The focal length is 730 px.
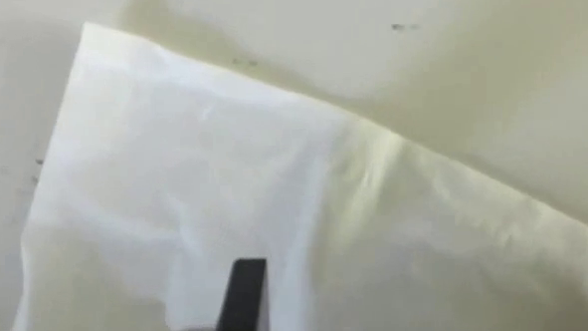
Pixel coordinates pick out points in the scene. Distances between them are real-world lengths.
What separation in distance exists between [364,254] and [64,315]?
76 mm

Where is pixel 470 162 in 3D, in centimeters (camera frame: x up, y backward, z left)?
(0.1, -16.6, -4.0)

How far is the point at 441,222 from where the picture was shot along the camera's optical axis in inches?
6.61

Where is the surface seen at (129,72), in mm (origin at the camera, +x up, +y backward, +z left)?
(21, -171, 38)

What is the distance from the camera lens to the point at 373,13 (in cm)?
16.4

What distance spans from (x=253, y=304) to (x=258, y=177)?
43 millimetres

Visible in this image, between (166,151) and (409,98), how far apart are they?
58 millimetres

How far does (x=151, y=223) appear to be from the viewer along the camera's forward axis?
17.6 centimetres

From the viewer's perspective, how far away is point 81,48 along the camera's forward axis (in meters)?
0.172

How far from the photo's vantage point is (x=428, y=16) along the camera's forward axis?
0.163m

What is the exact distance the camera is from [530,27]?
0.529 ft

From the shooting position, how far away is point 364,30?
165 millimetres

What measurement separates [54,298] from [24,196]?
1.03 inches

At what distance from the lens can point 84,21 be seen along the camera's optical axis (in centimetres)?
17.2

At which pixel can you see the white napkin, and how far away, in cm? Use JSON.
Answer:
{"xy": [231, 161], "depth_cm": 17.1}
